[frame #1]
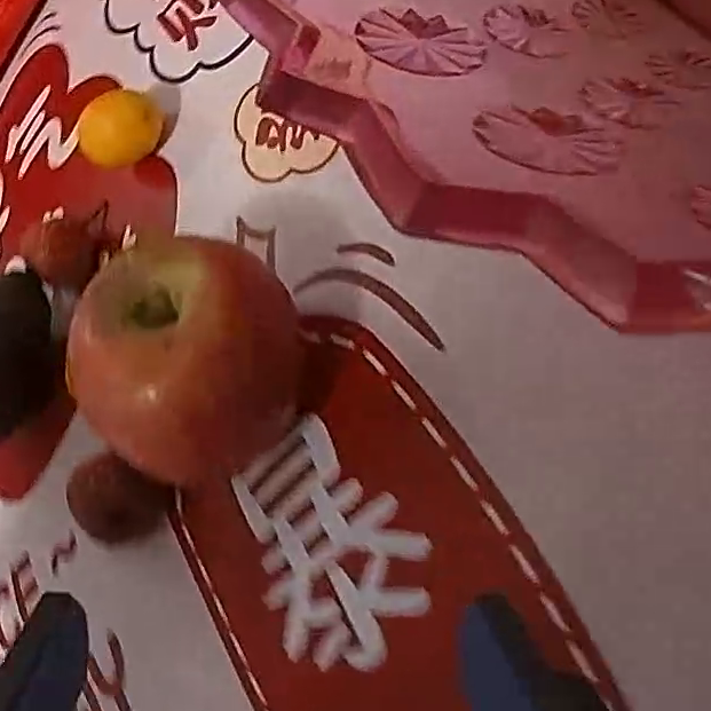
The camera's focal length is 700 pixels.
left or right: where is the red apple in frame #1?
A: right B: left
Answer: B
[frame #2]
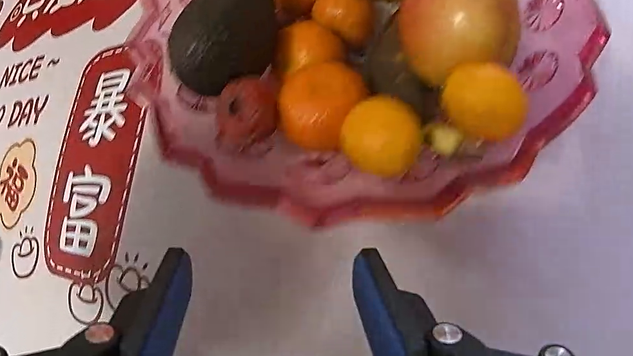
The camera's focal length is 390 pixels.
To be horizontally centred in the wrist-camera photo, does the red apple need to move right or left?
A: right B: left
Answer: B
